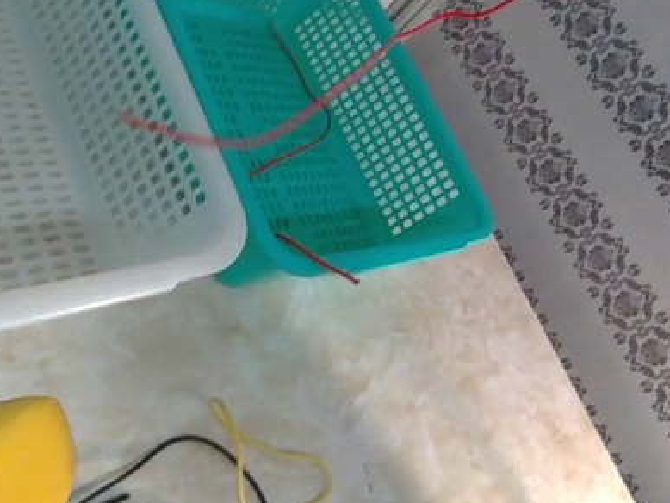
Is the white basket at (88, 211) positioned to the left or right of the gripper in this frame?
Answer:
I'd say left.
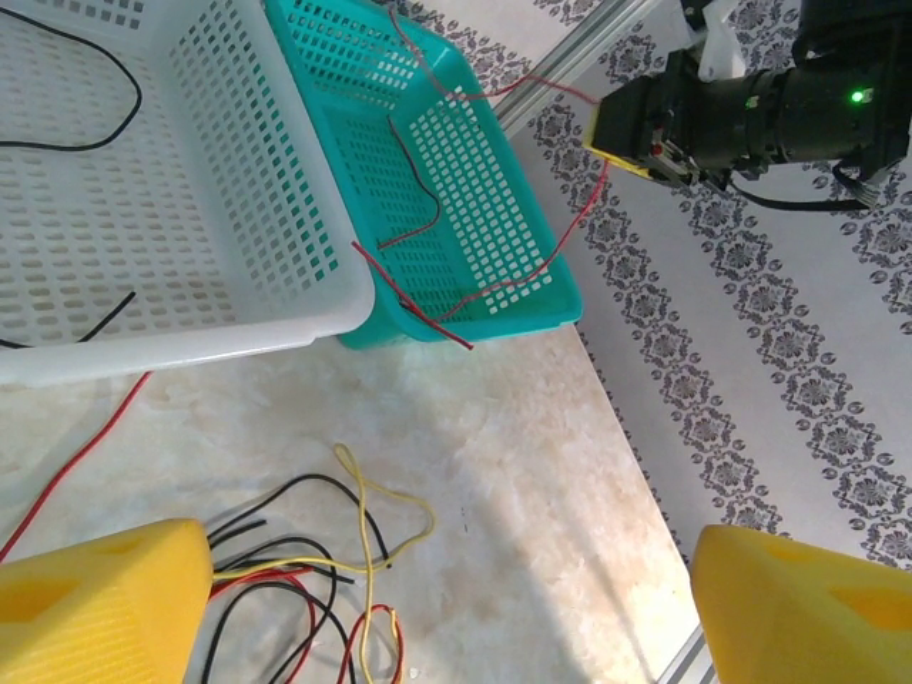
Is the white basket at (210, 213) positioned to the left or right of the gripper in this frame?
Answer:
I'd say left.
